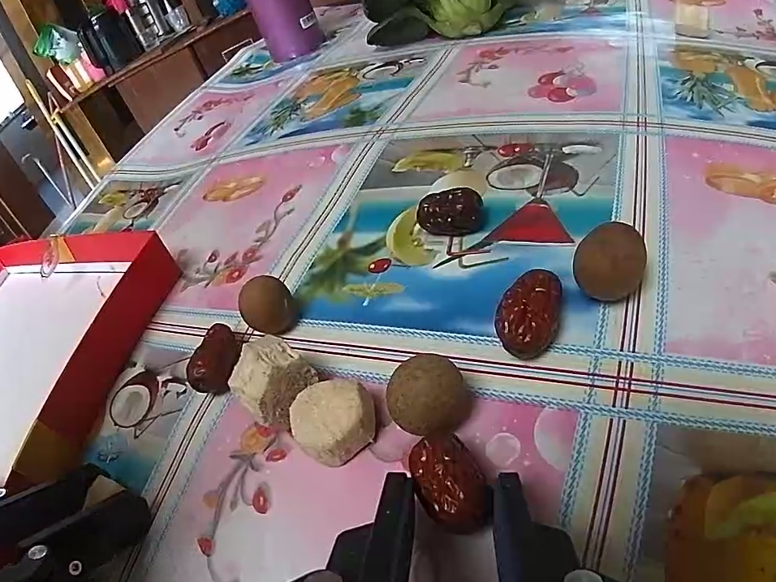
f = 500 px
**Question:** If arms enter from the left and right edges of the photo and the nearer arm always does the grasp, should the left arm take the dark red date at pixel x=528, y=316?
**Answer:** No.

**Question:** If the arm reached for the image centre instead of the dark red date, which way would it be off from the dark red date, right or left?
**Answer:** Left.

